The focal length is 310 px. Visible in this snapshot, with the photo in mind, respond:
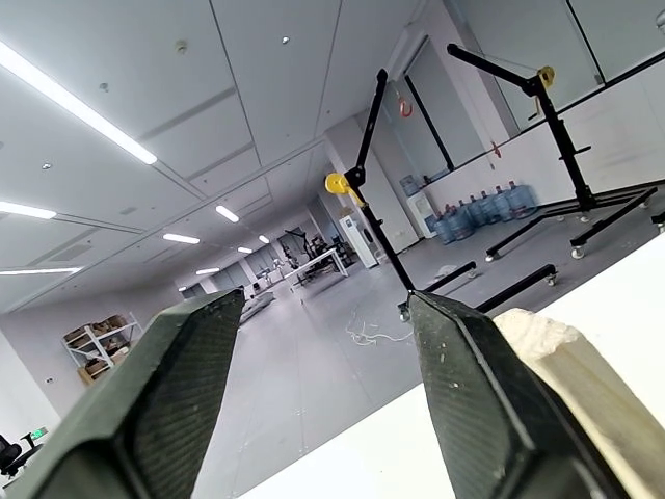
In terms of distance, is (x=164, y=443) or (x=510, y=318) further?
(x=510, y=318)

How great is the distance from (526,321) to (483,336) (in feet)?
0.221

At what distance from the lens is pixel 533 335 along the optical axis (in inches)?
4.36

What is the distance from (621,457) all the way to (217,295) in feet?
0.438

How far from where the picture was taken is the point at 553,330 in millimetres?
108

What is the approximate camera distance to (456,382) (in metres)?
0.070

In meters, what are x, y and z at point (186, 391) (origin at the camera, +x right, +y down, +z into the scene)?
(-0.029, 0.024, 0.064)

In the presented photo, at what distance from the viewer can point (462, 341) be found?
0.220ft

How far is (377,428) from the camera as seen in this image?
49.0 cm

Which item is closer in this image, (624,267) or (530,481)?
(530,481)

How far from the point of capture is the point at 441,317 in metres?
0.079

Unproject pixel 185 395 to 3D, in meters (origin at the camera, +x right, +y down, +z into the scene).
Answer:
(-0.029, 0.025, 0.063)

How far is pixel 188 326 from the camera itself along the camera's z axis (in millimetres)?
67

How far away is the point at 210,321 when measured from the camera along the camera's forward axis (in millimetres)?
75

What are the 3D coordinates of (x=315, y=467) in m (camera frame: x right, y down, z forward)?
(-0.026, 0.297, 0.483)

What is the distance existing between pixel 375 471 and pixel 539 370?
1.279ft

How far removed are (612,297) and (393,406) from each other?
14.85 inches

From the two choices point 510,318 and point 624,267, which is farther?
point 624,267

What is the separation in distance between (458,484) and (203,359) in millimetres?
62

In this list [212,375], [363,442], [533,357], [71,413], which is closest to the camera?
[71,413]

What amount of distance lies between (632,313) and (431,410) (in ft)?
1.684

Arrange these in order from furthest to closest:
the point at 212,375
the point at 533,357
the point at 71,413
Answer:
the point at 533,357 → the point at 212,375 → the point at 71,413

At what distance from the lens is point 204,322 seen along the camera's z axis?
0.072m
